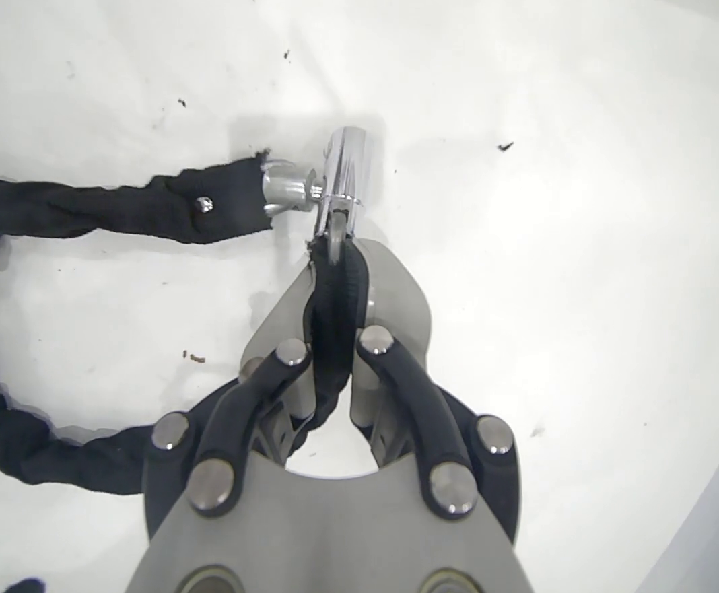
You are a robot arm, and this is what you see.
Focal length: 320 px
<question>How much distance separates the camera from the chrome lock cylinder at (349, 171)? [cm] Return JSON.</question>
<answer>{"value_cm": 11.4}</answer>
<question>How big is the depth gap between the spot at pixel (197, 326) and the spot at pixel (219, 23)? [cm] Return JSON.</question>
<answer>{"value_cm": 4.8}</answer>
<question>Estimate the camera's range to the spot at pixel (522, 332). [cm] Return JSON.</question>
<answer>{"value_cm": 18.4}</answer>
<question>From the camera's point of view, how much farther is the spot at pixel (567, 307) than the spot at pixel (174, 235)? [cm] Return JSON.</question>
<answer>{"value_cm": 5.2}</answer>
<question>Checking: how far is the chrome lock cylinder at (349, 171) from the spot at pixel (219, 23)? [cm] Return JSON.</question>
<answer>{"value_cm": 8.1}</answer>
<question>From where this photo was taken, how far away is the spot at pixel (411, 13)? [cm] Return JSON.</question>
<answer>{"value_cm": 11.9}</answer>
